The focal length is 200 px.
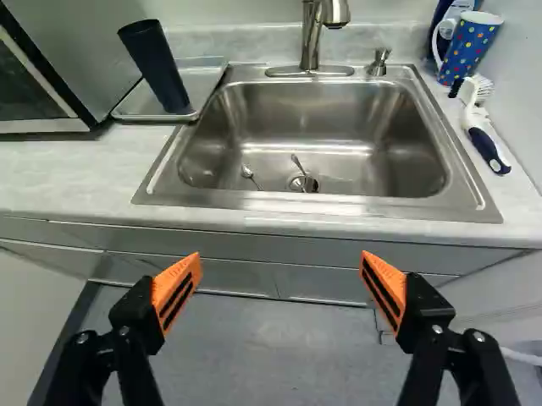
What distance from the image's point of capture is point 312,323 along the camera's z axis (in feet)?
3.25

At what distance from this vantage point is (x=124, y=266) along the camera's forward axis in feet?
2.37

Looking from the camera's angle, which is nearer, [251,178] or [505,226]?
[505,226]

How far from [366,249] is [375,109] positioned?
45.3 cm

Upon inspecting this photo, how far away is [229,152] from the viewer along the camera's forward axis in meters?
0.68

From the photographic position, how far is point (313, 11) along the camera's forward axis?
0.43 metres

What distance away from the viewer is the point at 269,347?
3.100 feet

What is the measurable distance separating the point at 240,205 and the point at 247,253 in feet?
0.48

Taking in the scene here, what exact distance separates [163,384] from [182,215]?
39.04 inches

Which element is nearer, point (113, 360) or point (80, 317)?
point (113, 360)

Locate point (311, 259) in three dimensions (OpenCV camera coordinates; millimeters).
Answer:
(73, 108, 453)

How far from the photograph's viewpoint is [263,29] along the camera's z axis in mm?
585

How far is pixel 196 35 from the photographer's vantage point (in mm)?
607

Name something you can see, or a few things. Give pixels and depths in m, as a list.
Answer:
- metal tray [204,82]: 0.595 m
- brush [483,136]: 0.377 m
- dark cup [157,68]: 0.438 m
- faucet [312,38]: 0.493 m
- sink [406,139]: 0.521 m
- dotted blue mug [467,50]: 0.439 m

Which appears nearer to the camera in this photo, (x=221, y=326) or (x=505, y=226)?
(x=505, y=226)

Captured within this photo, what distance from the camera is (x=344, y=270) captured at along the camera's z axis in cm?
49.3

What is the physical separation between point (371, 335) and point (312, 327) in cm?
28.2

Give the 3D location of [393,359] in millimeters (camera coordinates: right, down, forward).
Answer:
(521, 677, 905)
